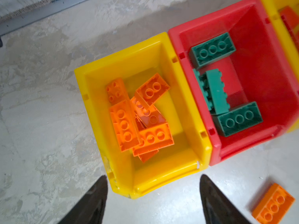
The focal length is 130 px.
In the plane at right angles to the fingers, the tool must move to align with the red bin at <268, 72> by 15.3 centimeters right and 4.5 centimeters up.
